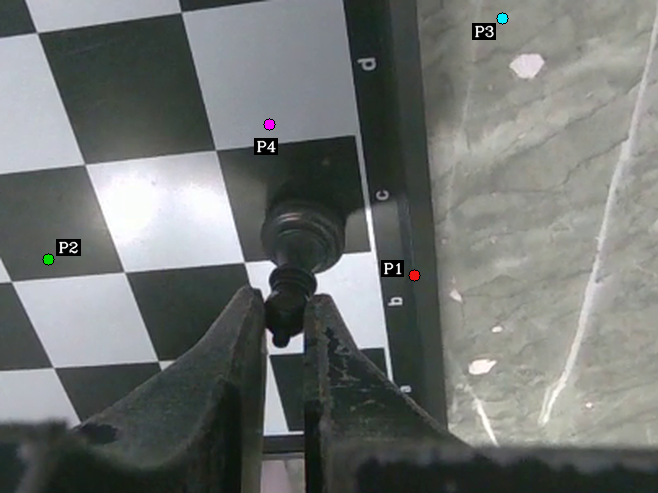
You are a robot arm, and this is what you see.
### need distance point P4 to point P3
0.057 metres

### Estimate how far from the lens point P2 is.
0.179 metres

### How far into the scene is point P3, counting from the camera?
0.155 metres

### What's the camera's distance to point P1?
0.176 metres

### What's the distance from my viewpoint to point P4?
0.154 metres

